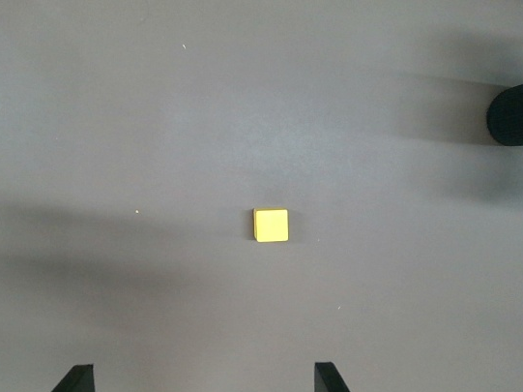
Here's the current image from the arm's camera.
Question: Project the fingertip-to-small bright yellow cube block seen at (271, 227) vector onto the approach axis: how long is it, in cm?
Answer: About 42.7 cm

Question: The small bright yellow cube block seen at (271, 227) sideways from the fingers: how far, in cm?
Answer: Right by 8.0 cm

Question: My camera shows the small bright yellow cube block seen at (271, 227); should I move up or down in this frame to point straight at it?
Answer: Up

